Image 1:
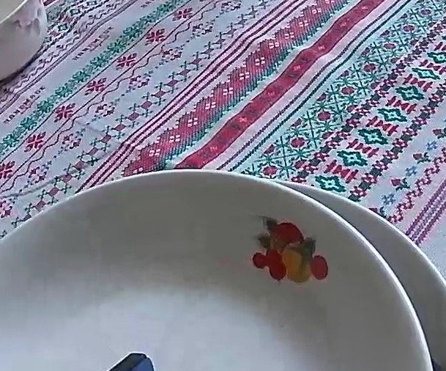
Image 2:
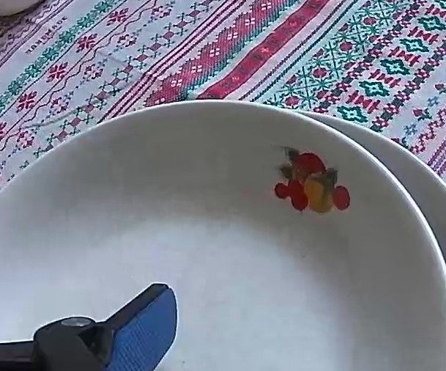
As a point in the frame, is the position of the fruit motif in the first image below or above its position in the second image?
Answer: Below
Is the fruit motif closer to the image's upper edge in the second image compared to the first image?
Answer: Yes
